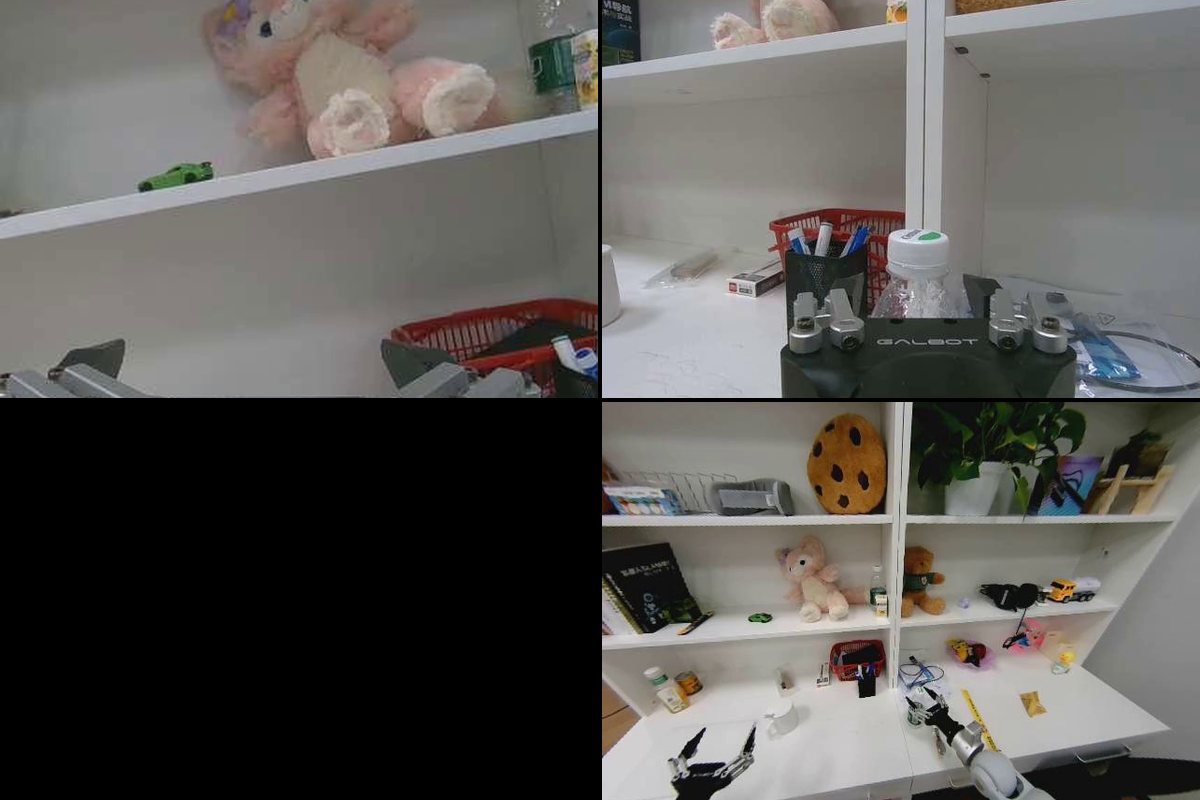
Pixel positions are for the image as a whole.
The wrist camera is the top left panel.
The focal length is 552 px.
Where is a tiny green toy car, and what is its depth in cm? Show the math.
Position in the image: (178, 175)
Endpoints: (138, 183), (212, 168)
Apparent span = sqrt((212 - 138)**2 + (183 - 168)**2) = 76 px
Physical span ~ 8.1 cm
Distance from the camera = focal length * physical span / apparent span = 552 * 8.1 / 76 = 58.8 cm
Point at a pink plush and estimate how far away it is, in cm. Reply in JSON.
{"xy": [336, 55], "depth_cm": 61.8}
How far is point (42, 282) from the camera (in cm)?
73.9
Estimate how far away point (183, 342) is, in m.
0.744
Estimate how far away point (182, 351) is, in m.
0.744
